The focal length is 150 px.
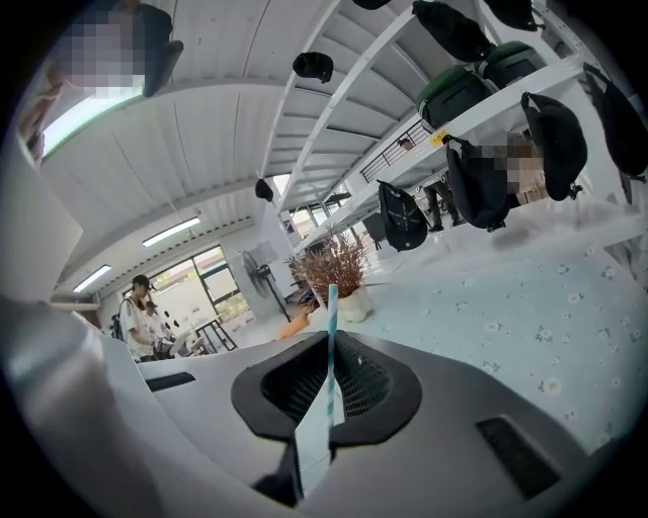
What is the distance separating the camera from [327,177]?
4.019 feet

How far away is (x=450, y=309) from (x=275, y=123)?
4.388 feet

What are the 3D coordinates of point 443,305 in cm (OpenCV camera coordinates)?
(24.3, 10.1, 27.1)

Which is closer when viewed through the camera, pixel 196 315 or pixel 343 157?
pixel 343 157

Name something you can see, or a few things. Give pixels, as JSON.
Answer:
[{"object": "straw", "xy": [330, 324]}]

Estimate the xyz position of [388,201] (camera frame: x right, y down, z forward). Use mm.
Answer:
(201, -189, 483)

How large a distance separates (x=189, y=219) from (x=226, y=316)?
2609 mm

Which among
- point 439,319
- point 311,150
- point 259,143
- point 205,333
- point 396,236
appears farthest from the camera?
point 205,333

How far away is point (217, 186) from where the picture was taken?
227.2cm

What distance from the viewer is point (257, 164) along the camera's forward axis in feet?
7.761

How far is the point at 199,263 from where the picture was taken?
3.421 metres

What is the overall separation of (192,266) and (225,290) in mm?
1125

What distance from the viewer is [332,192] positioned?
60.74 inches

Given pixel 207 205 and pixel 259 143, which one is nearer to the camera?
pixel 259 143

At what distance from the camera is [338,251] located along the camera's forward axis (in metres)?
0.378

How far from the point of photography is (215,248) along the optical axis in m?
3.676

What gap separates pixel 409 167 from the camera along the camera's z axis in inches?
16.44

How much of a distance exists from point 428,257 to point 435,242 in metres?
0.244
